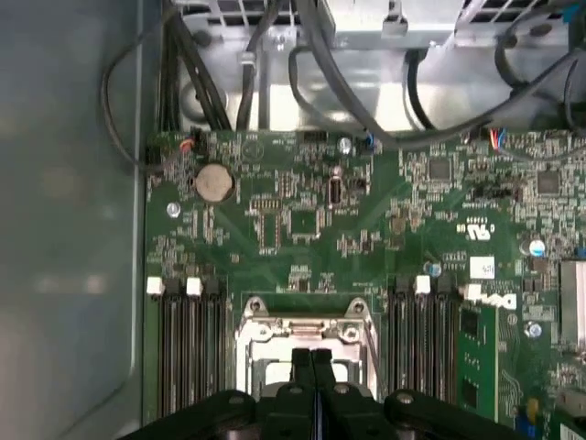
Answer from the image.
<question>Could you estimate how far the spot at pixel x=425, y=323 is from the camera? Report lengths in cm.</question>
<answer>19.1 cm</answer>
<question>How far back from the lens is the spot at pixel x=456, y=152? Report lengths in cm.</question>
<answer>19.7 cm</answer>
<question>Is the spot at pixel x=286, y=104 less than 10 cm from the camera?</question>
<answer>no</answer>
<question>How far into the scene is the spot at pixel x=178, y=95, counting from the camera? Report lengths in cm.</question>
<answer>21.9 cm</answer>
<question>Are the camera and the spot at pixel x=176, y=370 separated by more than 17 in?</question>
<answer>no</answer>
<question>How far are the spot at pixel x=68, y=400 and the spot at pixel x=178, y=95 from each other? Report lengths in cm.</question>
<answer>16.8 cm</answer>
